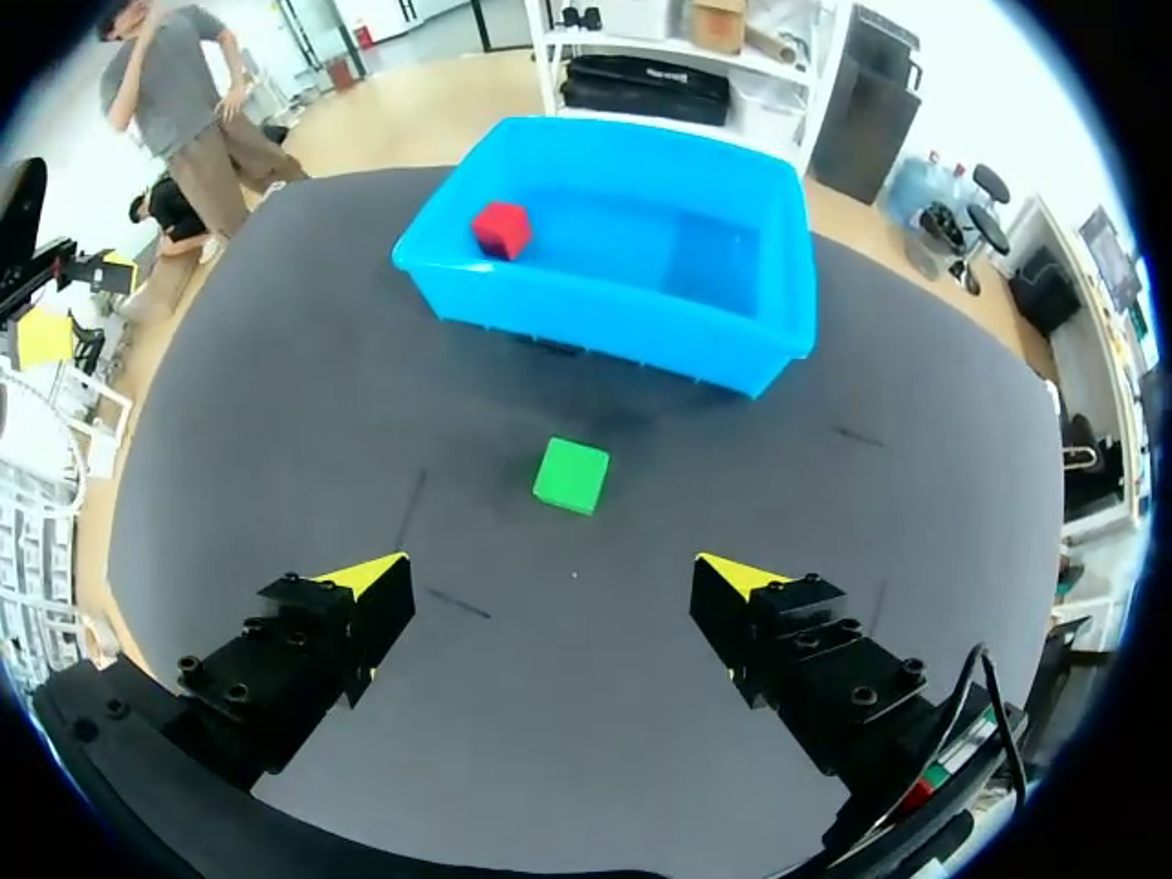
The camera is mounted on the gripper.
Input: If the left arm grips the green cube located at (x=572, y=475) across its width and the right arm grips the blue plastic box located at (x=669, y=255) the same way, which arm's gripper is open wider, right arm or left arm?
Output: right arm
Input: For the sentence 'the green cube located at (x=572, y=475) is ___ than the blue plastic box located at (x=669, y=255)', which word would give a wrong statement, bigger or smaller?
Output: bigger
